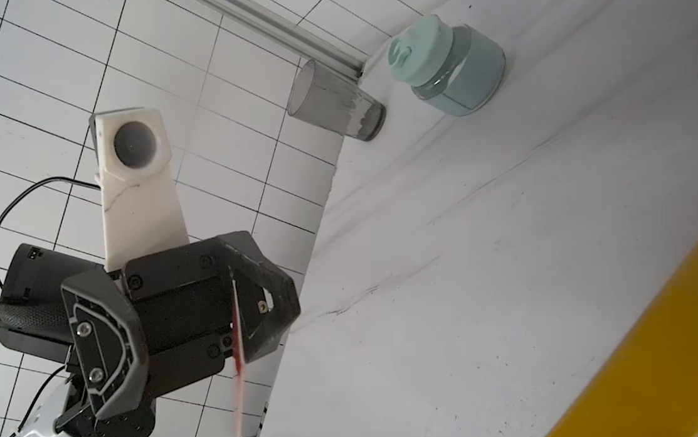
What's the camera depth reading for the spot at column 512, row 92? I need it in centimetres. No need to be exact. Spell it out.
fifty-three centimetres

What's the camera depth reading for the spot at column 372, row 121? I need it in centimetres. No need to be exact. Spell it out.
seventy-two centimetres

What's the camera depth reading for the spot at column 21, row 27? I need it in centimetres. No need to be exact. Spell it out.
sixty centimetres

